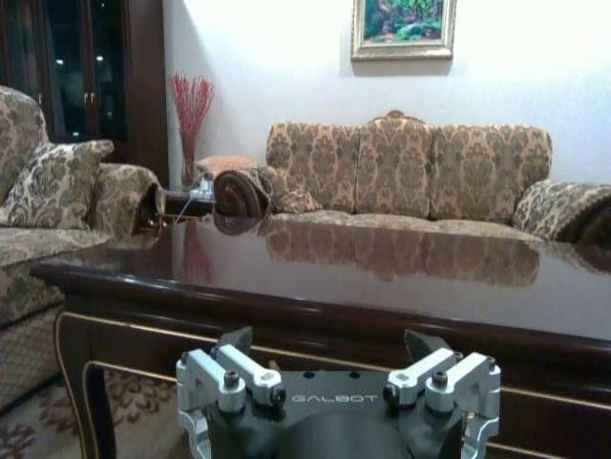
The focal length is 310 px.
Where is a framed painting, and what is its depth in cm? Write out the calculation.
Pixel: (391, 29)
Edge pixels: (352, 30), (453, 30)
Size in the image = 453 - 352 = 101 px
True size ~ 79.1 cm
Depth = focal length * true size / size in the image = 310 * 79.1 / 101 = 242.8 cm
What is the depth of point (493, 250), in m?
1.02
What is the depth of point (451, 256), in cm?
94.4
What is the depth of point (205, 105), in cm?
294.4
